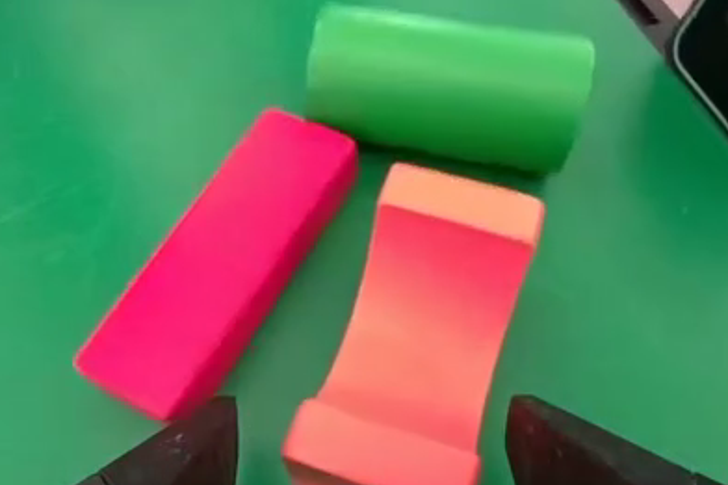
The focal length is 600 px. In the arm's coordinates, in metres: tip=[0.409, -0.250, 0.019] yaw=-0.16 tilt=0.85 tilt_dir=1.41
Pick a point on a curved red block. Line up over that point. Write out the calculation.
Curved red block: at (413, 342)
Going straight down, the gripper lands at: (370, 434)
Gap right in the image: about 0.008 m
Gap up in the image: about 0.014 m
Image right, in the arm's axes = (cos(yaw), sin(yaw)) = (cos(-0.16), sin(-0.16)) = (0.987, -0.159)
Image up, in the arm's axes = (-sin(yaw), cos(yaw)) = (0.159, 0.987)
Move = gap right * image right + gap up * image up = 0.008 * (0.987, -0.159) + 0.014 * (0.159, 0.987) = (0.010, 0.013) m
Target = tip + move = (0.409, -0.250) + (0.010, 0.013) = (0.419, -0.237) m
Distance to move = sqrt(0.010^2 + 0.013^2) = 0.016 m
Lined up already (within 0.02 m)? 0.016 < 0.02, so yes
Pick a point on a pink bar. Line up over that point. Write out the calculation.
Pink bar: at (223, 253)
Going straight down, the gripper lands at: (370, 434)
Gap right in the image: about -0.029 m
Gap up in the image: about 0.038 m
Image right, in the arm's axes = (cos(yaw), sin(yaw)) = (cos(-0.16), sin(-0.16)) = (0.987, -0.159)
Image up, in the arm's axes = (-sin(yaw), cos(yaw)) = (0.159, 0.987)
Move = gap right * image right + gap up * image up = -0.029 * (0.987, -0.159) + 0.038 * (0.159, 0.987) = (-0.023, 0.042) m
Target = tip + move = (0.409, -0.250) + (-0.023, 0.042) = (0.386, -0.208) m
Distance to move = sqrt((-0.023)^2 + 0.042^2) = 0.048 m
Lined up already (within 0.02 m)? 0.048 >= 0.02, so no
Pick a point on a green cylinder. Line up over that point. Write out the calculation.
Green cylinder: at (450, 82)
Going straight down, the gripper lands at: (370, 434)
Gap right in the image: about 0.018 m
Gap up in the image: about 0.070 m
Image right, in the arm's axes = (cos(yaw), sin(yaw)) = (cos(-0.16), sin(-0.16)) = (0.987, -0.159)
Image up, in the arm's axes = (-sin(yaw), cos(yaw)) = (0.159, 0.987)
Move = gap right * image right + gap up * image up = 0.018 * (0.987, -0.159) + 0.070 * (0.159, 0.987) = (0.029, 0.066) m
Target = tip + move = (0.409, -0.250) + (0.029, 0.066) = (0.438, -0.184) m
Distance to move = sqrt(0.029^2 + 0.066^2) = 0.072 m
Lined up already (within 0.02 m)? 0.072 >= 0.02, so no
